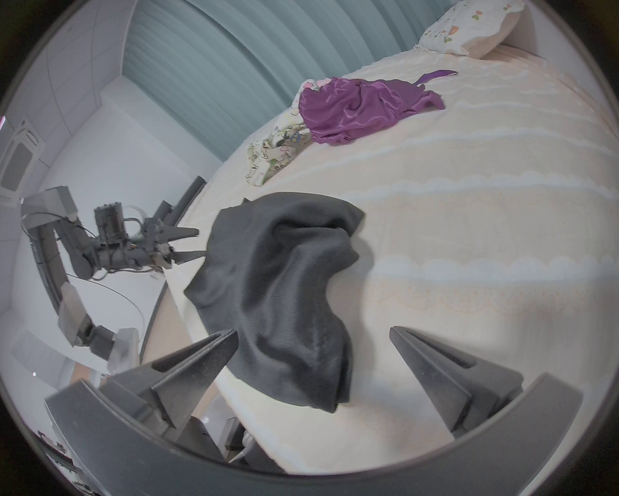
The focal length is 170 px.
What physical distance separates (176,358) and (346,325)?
0.329ft

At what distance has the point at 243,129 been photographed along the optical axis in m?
1.747

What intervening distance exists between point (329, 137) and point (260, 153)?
0.157 meters

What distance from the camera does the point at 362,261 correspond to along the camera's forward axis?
0.418ft

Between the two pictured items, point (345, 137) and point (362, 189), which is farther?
point (345, 137)

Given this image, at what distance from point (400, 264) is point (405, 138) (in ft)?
0.544

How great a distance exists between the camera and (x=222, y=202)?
0.514 meters

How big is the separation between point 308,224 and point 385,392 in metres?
0.125

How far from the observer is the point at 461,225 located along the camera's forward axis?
0.091m

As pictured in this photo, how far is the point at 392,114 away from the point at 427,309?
253 mm

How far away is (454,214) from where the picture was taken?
97 millimetres

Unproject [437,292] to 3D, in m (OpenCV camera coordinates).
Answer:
(0.077, 0.026, 0.084)

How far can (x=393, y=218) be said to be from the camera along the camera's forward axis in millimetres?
129

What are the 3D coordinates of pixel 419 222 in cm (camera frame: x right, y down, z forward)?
(8.5, -2.0, 11.3)

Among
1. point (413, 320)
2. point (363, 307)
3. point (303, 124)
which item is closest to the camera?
point (413, 320)

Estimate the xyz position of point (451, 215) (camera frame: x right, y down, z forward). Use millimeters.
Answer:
(105, -24, 99)

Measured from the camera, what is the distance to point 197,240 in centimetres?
48.8

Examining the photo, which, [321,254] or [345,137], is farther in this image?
[345,137]

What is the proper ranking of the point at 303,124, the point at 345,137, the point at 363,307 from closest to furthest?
1. the point at 363,307
2. the point at 345,137
3. the point at 303,124

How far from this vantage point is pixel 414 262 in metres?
0.102

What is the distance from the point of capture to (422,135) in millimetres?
150

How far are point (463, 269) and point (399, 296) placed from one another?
44 millimetres

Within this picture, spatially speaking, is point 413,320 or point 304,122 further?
point 304,122
